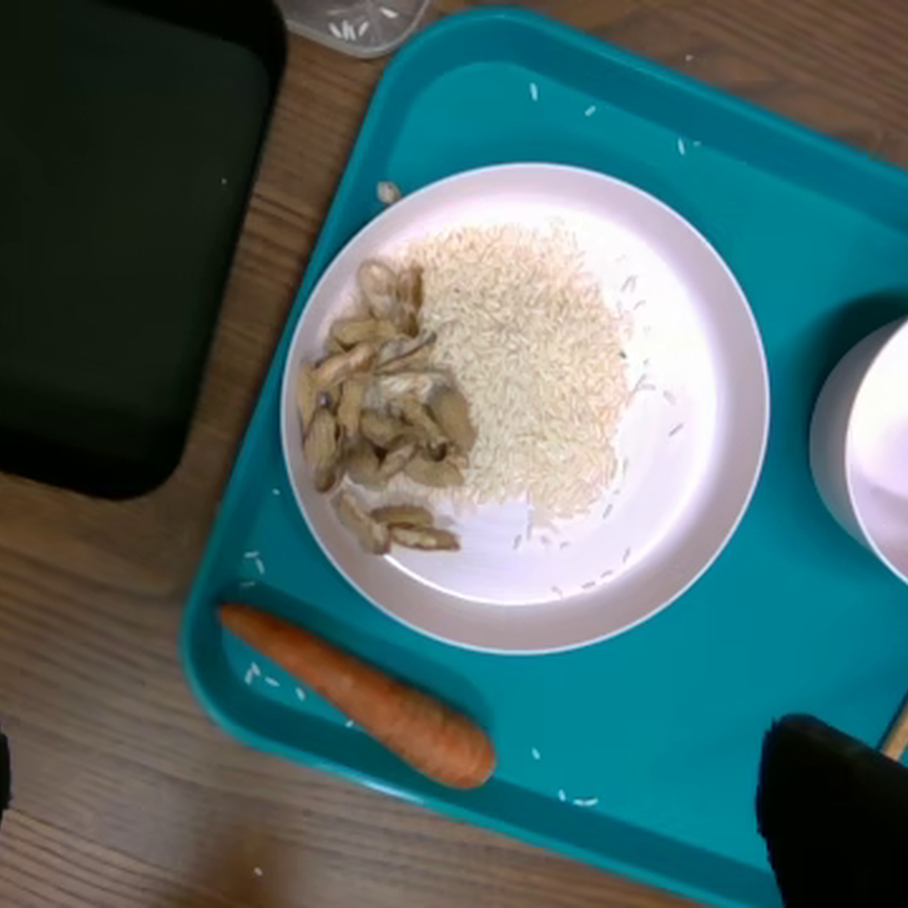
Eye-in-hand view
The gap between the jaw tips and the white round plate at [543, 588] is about twenty-five centimetres.
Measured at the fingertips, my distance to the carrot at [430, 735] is twenty-four centimetres.
